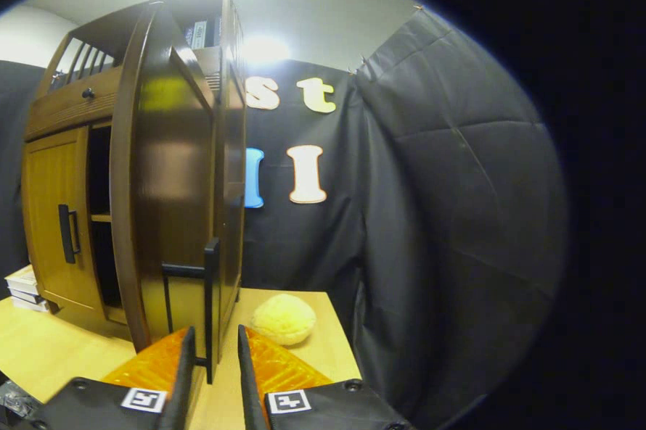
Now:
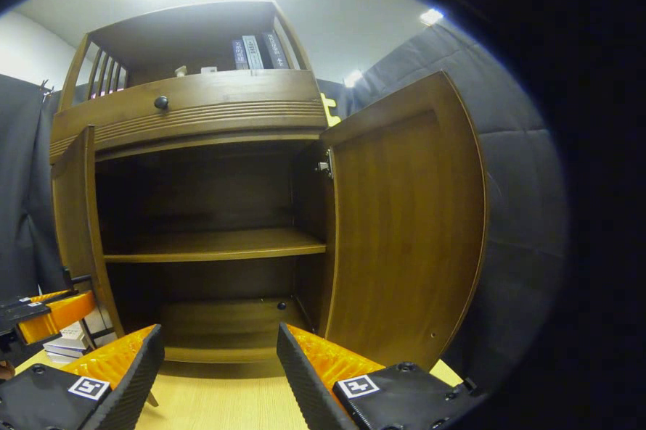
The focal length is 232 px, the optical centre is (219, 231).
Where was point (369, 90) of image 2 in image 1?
[368, 76]
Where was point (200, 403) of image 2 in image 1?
[101, 355]
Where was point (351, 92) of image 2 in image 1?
[353, 79]
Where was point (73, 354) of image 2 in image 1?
[30, 299]
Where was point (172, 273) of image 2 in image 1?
hidden
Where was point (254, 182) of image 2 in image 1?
hidden
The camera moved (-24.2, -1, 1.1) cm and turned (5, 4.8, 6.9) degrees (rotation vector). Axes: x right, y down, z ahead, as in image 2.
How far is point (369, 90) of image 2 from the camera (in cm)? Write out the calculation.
Same point in image 1: (368, 76)
Lens distortion: too large to triangulate
Estimated depth: about 82.6 cm
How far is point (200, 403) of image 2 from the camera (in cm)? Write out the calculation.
Same point in image 1: (101, 355)
Lens distortion: too large to triangulate
Estimated depth: about 37.9 cm
